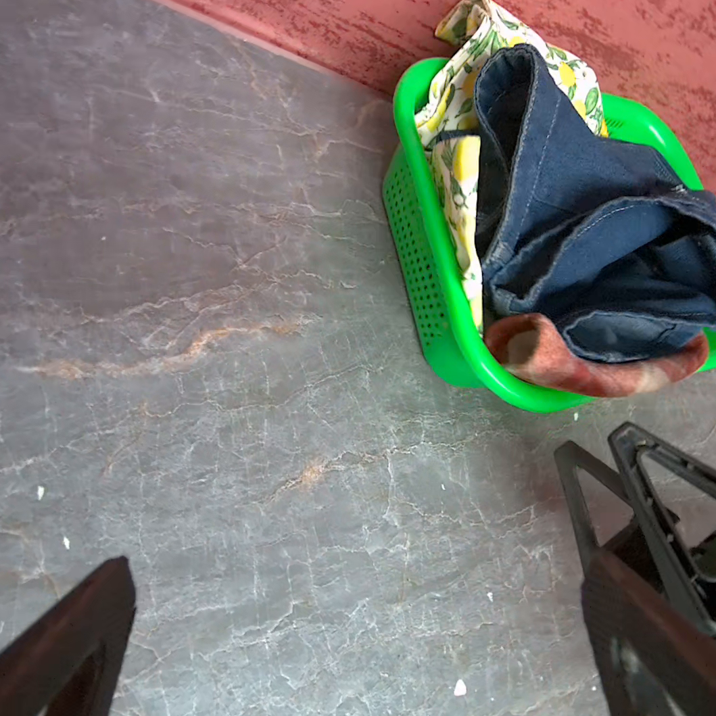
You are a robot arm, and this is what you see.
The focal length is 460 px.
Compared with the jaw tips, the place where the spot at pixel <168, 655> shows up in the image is lower.
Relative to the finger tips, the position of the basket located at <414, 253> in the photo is higher.
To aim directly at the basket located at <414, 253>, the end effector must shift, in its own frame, down.
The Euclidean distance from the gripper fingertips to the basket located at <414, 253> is 30.0 centimeters.
